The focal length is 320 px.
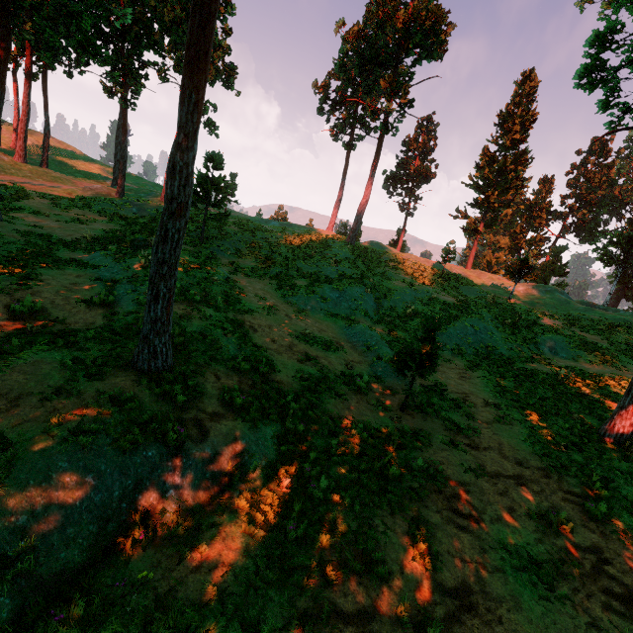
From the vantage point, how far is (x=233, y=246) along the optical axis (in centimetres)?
2525

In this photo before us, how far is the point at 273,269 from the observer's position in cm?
2325

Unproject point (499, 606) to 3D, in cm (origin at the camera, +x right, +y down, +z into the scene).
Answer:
(330, 522, 569)

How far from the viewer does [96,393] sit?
6.73 m

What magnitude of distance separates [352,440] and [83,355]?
7.39m

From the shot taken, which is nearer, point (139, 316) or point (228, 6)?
point (139, 316)

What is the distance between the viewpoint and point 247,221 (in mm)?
36875

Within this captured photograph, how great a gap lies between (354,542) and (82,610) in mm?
4249

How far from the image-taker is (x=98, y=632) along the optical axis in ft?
13.3

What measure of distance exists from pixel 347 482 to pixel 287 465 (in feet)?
4.81

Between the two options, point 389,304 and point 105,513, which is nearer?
point 105,513

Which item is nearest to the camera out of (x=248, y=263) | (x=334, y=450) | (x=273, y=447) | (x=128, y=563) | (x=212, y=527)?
(x=128, y=563)

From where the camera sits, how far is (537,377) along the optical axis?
1591 centimetres

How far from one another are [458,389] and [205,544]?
12009mm

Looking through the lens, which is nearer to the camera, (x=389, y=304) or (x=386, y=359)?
(x=386, y=359)

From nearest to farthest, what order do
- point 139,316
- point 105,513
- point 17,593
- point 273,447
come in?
point 17,593, point 105,513, point 273,447, point 139,316

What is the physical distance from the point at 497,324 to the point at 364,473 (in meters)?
17.6

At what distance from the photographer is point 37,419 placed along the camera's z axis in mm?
5719

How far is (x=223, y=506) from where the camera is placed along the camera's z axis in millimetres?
6102

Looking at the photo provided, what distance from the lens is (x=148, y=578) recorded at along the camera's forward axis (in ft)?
15.1

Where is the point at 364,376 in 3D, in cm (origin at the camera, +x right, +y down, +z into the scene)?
(184, 229, 1213)

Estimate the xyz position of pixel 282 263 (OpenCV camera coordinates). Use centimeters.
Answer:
(-257, -399, 2388)

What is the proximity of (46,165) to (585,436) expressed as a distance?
53561 mm
